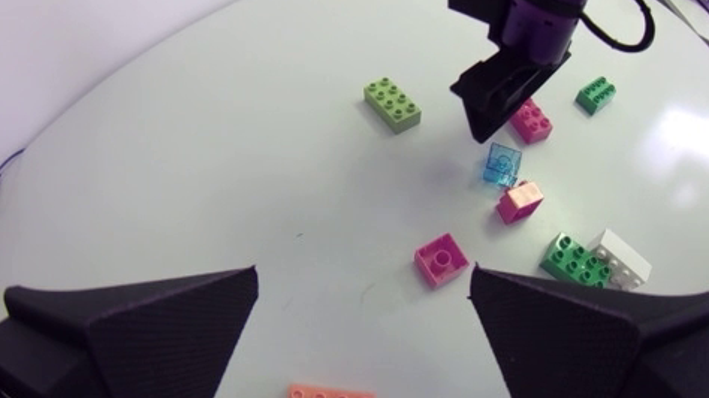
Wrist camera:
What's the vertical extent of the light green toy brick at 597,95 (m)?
0.023 meters
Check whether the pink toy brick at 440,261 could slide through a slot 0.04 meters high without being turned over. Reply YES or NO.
YES
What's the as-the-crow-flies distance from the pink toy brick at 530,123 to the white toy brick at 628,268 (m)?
0.177 meters
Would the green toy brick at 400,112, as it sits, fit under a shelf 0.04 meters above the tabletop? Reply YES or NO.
YES
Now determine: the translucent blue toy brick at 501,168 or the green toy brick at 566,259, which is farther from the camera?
the translucent blue toy brick
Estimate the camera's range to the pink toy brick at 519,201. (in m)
0.262 meters
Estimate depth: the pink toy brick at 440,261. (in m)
0.262 meters
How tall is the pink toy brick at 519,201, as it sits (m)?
0.031 meters
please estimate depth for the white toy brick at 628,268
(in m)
0.220 meters
